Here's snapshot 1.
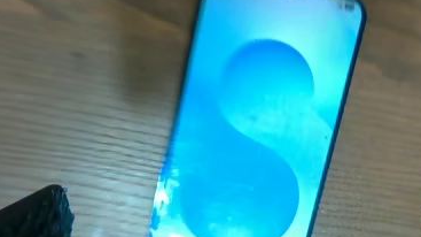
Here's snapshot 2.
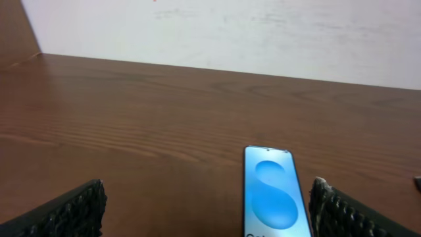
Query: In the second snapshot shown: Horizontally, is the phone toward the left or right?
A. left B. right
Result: B
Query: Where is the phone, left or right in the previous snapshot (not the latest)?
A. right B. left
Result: A
